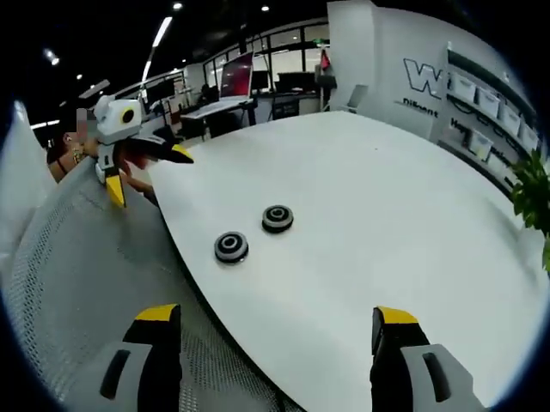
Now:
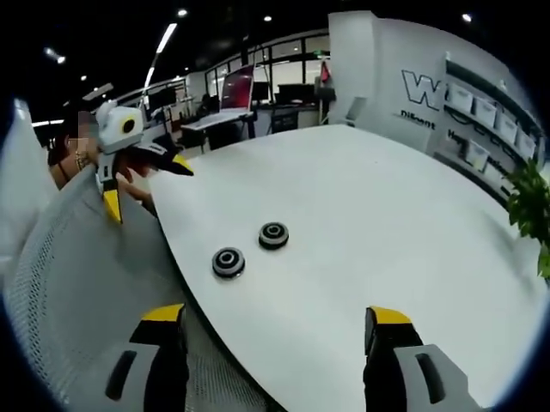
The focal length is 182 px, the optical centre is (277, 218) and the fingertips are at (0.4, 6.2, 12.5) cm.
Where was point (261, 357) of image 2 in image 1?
[266, 345]
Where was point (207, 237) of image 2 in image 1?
[208, 223]
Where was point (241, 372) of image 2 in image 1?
[246, 361]
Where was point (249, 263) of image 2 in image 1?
[252, 247]
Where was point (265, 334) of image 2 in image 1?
[270, 321]
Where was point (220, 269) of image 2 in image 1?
[222, 255]
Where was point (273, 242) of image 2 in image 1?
[277, 225]
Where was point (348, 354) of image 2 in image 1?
[353, 344]
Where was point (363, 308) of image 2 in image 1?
[370, 308]
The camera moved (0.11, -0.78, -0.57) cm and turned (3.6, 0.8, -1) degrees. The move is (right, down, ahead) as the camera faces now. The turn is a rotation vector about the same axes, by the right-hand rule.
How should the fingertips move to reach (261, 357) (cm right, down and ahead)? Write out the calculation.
Match in image 1: (266, 345)
Lens distortion: too large to triangulate
Estimated depth ≈ 14.5 cm
Right of the camera ≈ -1.6 cm
Down from the camera ≈ 14.2 cm
From the fingertips = (right, down, depth) − fingertips = (-1.6, 14.2, 14.5) − (0.4, 6.2, 12.5) = (-2.0, 8.0, 2.0) cm
Between the fingers? no
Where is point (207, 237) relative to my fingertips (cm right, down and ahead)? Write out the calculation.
Match in image 1: (208, 223)
Lens distortion: small
Without the rotation = (208, 223) rotated by (-3.6, -0.8, 1) degrees = (205, 233)
Shift in y = 233 − 237 = -4 px, too small to triangulate
Estimated depth ≈ 27.8 cm
Right of the camera ≈ -11.3 cm
Down from the camera ≈ 3.1 cm
From the fingertips = (right, down, depth) − fingertips = (-11.3, 3.1, 27.8) − (0.4, 6.2, 12.5) = (-11.7, -3.1, 15.3) cm
Between the fingers? no
